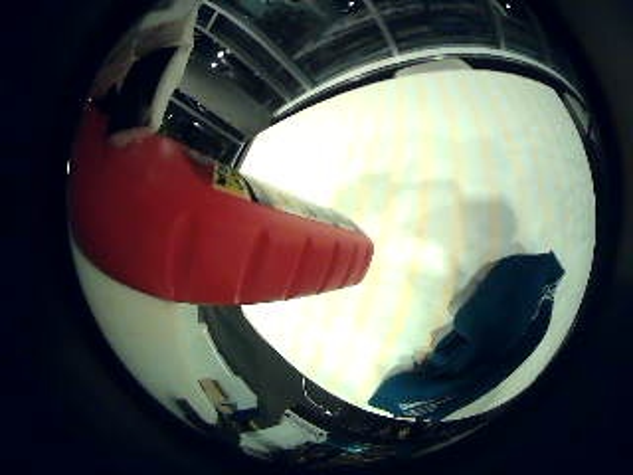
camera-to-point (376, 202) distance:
307 mm.
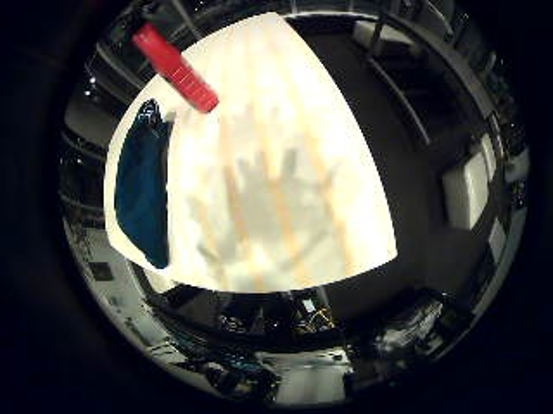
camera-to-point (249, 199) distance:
172 mm.
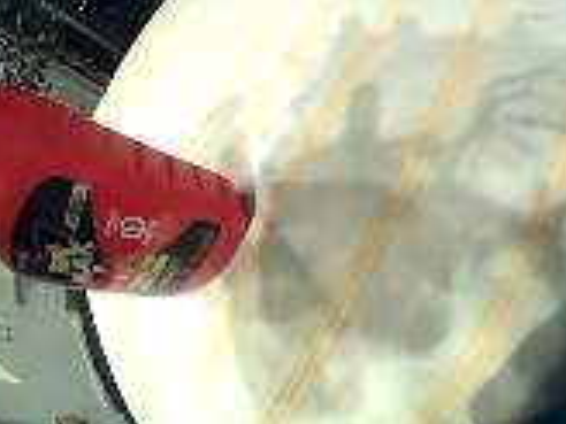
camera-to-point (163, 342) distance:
211 mm.
